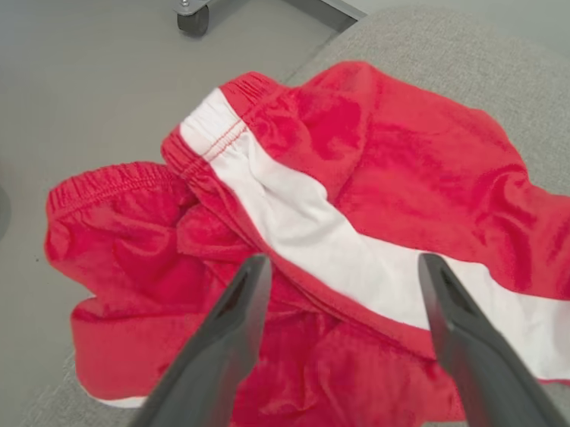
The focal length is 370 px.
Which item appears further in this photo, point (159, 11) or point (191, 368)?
point (159, 11)

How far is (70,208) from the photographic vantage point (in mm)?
178

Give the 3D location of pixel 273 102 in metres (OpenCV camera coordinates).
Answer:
(-0.005, -0.050, 0.176)

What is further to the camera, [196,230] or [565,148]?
[565,148]

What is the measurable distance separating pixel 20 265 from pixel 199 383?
1.956ft

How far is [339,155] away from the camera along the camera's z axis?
17.0cm

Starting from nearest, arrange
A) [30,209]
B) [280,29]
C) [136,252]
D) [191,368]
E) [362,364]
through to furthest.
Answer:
[191,368] → [362,364] → [136,252] → [30,209] → [280,29]

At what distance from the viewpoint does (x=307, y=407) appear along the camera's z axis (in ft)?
0.48

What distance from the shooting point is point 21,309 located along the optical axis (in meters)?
0.52

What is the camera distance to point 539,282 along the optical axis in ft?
0.50

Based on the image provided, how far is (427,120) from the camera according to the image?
7.35 inches

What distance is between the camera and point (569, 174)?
0.21 metres

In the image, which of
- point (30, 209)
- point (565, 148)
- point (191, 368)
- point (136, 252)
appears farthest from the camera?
point (30, 209)

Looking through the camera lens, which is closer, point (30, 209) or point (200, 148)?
point (200, 148)

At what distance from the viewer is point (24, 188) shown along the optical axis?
0.63 meters

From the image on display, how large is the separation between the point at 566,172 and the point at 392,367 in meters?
0.18

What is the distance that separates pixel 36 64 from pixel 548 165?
841mm

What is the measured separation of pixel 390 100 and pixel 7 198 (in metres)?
0.63

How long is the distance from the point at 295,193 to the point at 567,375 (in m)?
0.14

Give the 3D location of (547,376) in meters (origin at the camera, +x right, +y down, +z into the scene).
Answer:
(0.115, 0.072, 0.141)

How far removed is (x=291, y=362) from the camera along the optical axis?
154 mm

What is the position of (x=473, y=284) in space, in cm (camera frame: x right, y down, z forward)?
(8.7, 3.3, 15.9)
